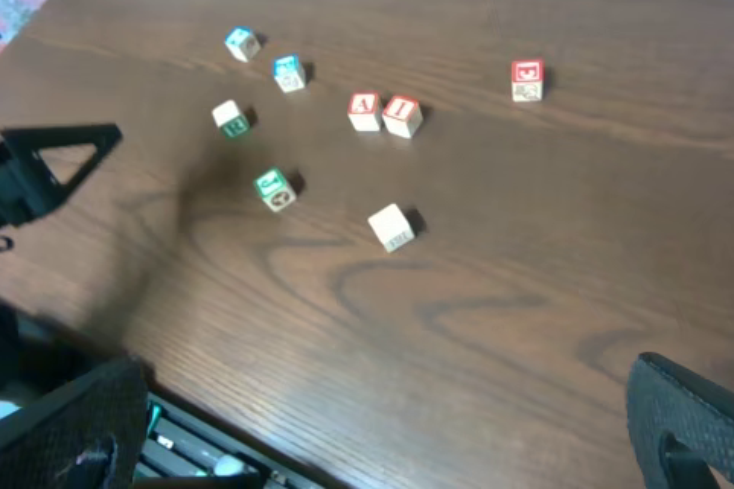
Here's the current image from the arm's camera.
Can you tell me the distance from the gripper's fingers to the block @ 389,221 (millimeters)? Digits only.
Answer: 380
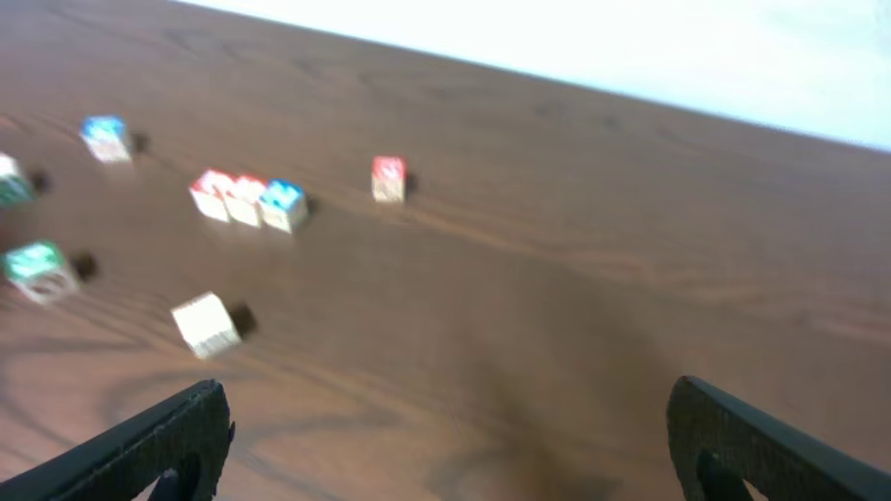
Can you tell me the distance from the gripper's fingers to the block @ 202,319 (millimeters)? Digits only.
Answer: 289
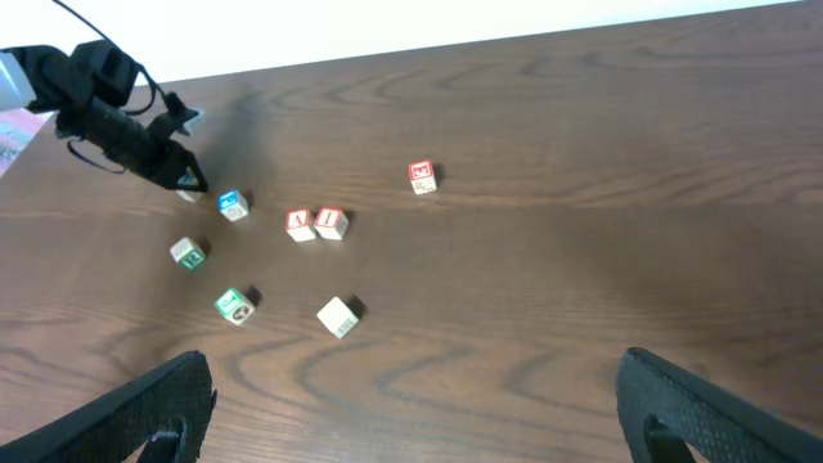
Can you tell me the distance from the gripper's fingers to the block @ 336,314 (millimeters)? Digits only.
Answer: 393
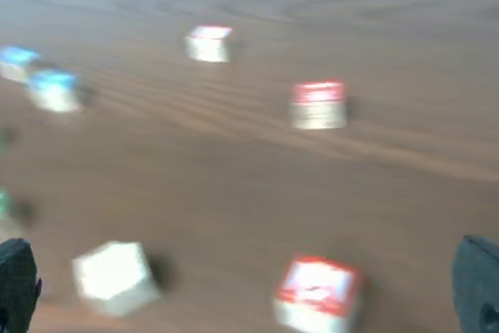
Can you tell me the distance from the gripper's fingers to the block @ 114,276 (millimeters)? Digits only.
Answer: 202
